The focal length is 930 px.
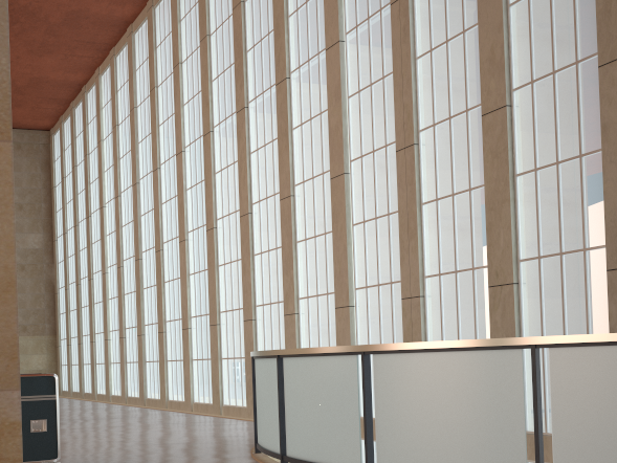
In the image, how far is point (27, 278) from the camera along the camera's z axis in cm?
6004

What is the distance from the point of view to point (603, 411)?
9303mm

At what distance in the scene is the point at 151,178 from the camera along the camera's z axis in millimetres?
41197

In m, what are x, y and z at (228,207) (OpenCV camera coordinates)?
(-2.79, -0.81, 32.65)

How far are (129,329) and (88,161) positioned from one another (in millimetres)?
12057

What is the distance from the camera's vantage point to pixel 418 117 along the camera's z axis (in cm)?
2198

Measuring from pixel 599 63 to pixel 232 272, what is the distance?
1789cm

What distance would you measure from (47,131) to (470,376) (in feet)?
182

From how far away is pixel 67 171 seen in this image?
5745 centimetres

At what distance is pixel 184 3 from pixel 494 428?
3020cm

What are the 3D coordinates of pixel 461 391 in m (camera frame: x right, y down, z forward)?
(1.70, 1.77, 10.28)

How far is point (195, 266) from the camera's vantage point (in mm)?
35833

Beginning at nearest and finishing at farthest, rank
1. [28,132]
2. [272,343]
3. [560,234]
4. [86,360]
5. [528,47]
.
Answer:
[560,234] → [528,47] → [272,343] → [86,360] → [28,132]

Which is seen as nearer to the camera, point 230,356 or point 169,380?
point 230,356

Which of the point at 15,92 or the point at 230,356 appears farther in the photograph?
the point at 15,92

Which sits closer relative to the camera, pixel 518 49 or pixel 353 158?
pixel 518 49

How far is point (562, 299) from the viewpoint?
685 inches

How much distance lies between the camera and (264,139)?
30.0 m

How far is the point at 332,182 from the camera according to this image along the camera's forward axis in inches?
1001

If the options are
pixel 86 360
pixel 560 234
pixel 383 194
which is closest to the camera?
pixel 560 234

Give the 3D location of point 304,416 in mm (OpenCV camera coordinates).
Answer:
(-52, 2557, 12690)

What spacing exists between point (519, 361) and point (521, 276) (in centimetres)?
886

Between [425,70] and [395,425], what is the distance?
12480 millimetres
